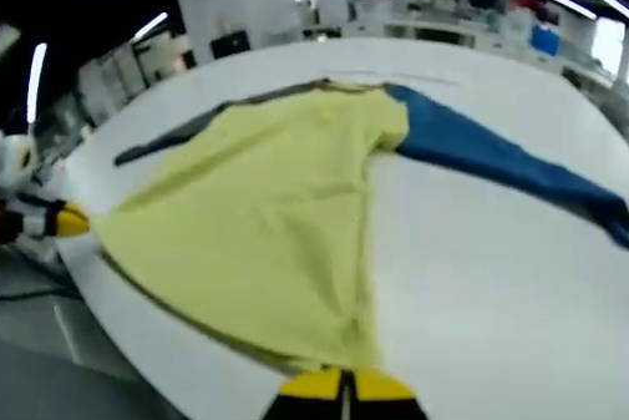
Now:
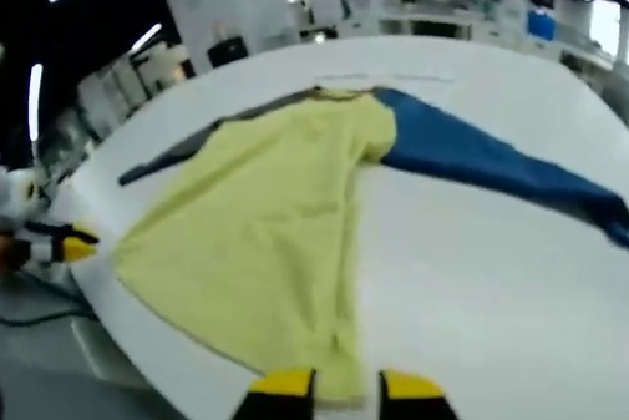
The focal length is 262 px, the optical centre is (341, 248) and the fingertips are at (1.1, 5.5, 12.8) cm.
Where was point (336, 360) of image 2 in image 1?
[356, 346]
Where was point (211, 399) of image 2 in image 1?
[207, 390]
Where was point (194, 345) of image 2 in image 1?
[188, 330]
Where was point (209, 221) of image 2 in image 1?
[212, 200]
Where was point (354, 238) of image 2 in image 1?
[369, 223]
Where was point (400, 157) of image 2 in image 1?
[414, 148]
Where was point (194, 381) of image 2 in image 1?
[188, 370]
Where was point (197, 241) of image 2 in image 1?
[198, 220]
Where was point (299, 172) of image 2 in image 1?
[310, 156]
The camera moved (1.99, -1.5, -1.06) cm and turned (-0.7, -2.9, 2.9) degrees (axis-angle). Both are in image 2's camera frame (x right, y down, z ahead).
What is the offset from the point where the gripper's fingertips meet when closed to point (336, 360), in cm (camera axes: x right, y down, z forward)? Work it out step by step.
Same point in image 1: (356, 346)
Lens distortion: small
With the camera's turn undone = (356, 346) rotated by (0.7, 2.9, -2.9) degrees = (374, 342)
Parallax in x = 374 - 336 = 38 px
Pixels from centre = 374 - 341 = 33 px
Depth = (focal length * move right - pixels from centre * move ahead) / parallax = (262 * 1.99 - 33 * (-1.06)) / 38 = (521.38 - (-34.98)) / 38 = 556.36 / 38 = 14.6 cm
Right of the camera ≈ -0.3 cm
Down from the camera ≈ 6.7 cm
Offset = (right, down, depth) - fingertips = (-0.3, 6.7, 14.6) - (1.1, 5.5, 12.8) = (-1.4, 1.2, 1.8) cm
If I closed now, would that point be between the fingertips? no
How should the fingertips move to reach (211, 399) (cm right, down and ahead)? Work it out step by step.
Same point in image 1: (207, 390)
Lens distortion: too large to triangulate
Depth ≈ 13.9 cm
Right of the camera ≈ -8.7 cm
Down from the camera ≈ 10.1 cm
Offset = (right, down, depth) - fingertips = (-8.7, 10.1, 13.9) - (1.1, 5.5, 12.8) = (-9.8, 4.6, 1.1) cm
If I closed now, would that point be between the fingertips? no
